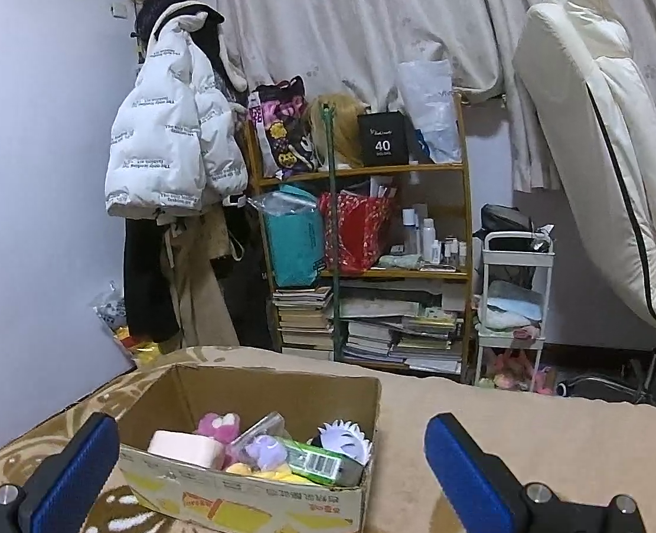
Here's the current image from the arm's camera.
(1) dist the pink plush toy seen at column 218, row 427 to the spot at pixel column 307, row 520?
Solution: around 15.8 cm
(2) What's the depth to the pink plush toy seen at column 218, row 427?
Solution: around 35.0 cm
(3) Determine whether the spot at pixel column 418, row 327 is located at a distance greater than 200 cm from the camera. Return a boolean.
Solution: false
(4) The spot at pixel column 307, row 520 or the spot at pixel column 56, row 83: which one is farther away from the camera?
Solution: the spot at pixel column 56, row 83
